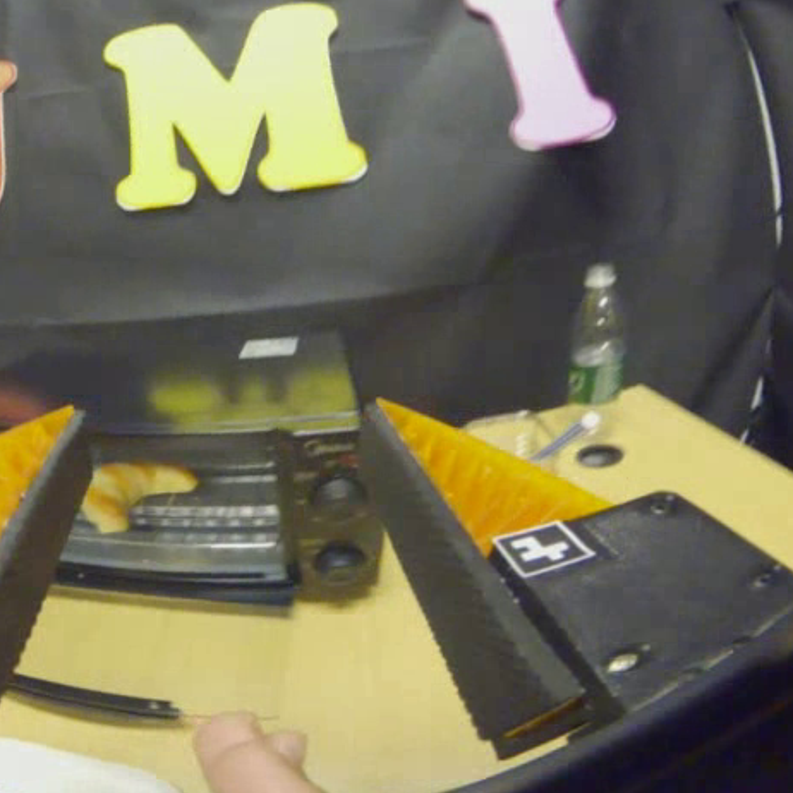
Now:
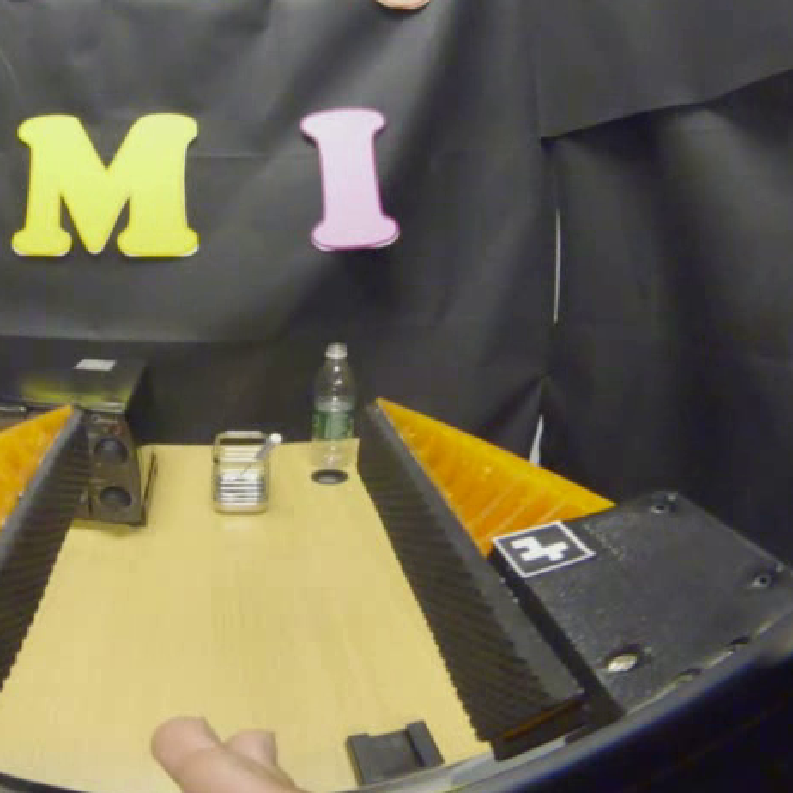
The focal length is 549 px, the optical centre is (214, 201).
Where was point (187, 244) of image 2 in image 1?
[352, 164]
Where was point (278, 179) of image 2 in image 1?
[451, 69]
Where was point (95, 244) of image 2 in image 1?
[228, 181]
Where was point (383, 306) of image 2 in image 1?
[603, 219]
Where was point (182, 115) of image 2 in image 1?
[314, 4]
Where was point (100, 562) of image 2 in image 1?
[326, 642]
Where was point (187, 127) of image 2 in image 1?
[324, 17]
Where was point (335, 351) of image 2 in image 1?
[599, 277]
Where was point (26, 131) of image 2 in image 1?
[115, 52]
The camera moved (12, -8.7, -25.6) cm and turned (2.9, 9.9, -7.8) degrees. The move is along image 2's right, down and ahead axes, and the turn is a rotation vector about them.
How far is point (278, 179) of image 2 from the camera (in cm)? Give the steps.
Match in image 1: (451, 69)
Lens distortion: too large to triangulate
Depth by eye: about 103.2 cm
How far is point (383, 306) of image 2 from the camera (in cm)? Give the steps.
Match in image 1: (603, 219)
Lens distortion: too large to triangulate
Depth by eye: about 100.0 cm
